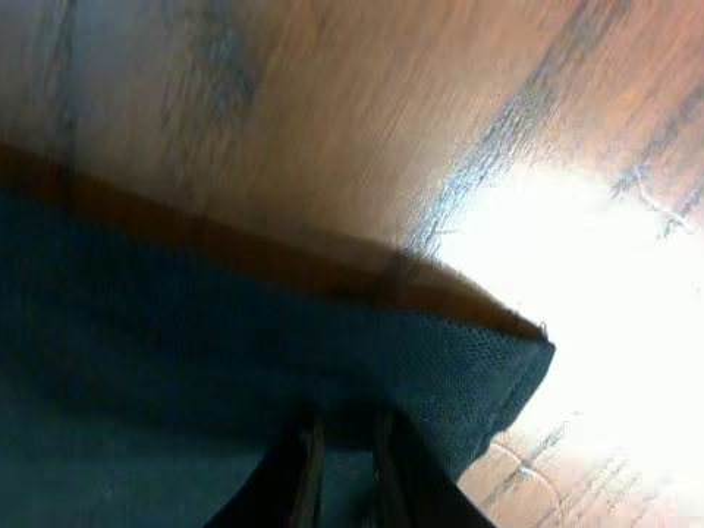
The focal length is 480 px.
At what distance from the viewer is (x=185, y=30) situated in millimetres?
68

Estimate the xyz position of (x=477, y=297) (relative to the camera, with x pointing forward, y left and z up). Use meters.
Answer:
(0.087, -0.023, -0.006)

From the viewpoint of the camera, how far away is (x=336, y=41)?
0.229ft

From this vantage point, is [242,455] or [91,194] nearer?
[91,194]

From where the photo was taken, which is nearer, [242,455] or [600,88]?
[600,88]

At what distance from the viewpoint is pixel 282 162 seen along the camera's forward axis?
0.076 m

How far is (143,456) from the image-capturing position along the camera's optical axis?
0.098 metres

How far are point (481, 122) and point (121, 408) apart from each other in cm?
8.6

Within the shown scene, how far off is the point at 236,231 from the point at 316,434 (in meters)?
0.037

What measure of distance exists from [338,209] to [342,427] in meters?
0.046

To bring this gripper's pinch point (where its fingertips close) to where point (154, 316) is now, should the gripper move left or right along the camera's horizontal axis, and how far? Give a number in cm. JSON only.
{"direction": "left", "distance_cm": 3.4}

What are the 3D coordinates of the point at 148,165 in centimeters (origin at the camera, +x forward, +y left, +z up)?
(7.6, 3.3, 1.6)

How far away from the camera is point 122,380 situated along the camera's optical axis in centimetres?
9.1

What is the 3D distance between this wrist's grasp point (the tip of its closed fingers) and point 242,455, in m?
0.023

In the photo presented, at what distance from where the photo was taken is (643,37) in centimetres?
7.1

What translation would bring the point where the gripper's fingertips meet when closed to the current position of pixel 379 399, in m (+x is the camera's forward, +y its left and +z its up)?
(0.000, -0.007, 0.007)

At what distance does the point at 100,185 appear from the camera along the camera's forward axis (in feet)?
0.251

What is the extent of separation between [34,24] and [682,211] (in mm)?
107

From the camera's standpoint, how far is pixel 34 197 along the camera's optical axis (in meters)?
0.077

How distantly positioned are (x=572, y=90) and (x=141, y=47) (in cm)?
6.6

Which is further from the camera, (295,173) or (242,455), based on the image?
(242,455)

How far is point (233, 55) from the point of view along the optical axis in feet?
0.229

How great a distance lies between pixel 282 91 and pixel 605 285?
66mm

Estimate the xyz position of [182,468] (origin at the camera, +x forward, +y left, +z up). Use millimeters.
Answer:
(100, 36, -43)
